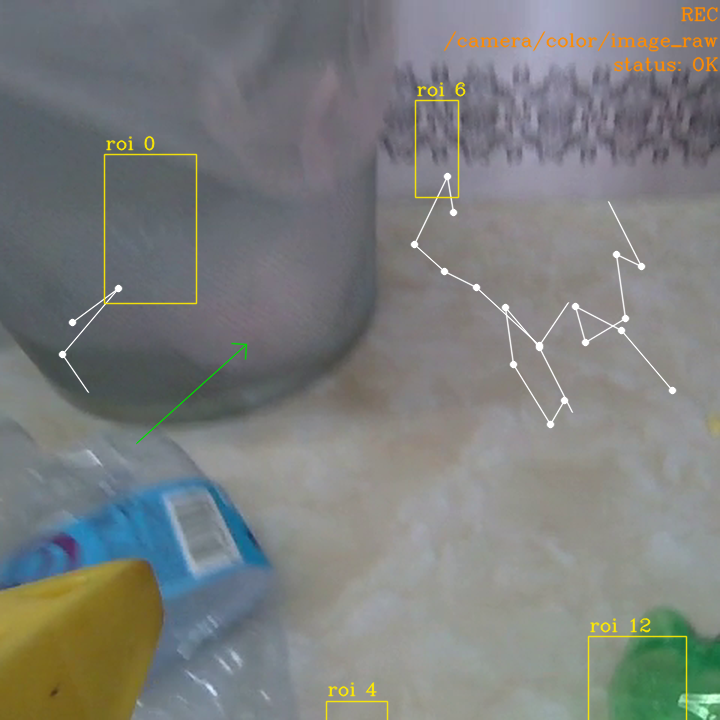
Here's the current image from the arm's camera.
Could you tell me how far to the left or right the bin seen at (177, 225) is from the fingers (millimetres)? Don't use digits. Left: one hundred eight millimetres.
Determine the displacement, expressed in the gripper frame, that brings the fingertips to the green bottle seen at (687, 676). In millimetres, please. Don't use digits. Right: seventy-three millimetres, down: ninety-one millimetres, forward: fifty-one millimetres.
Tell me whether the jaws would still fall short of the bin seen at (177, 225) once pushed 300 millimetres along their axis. No.
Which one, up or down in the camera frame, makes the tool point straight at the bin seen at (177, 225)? Up.
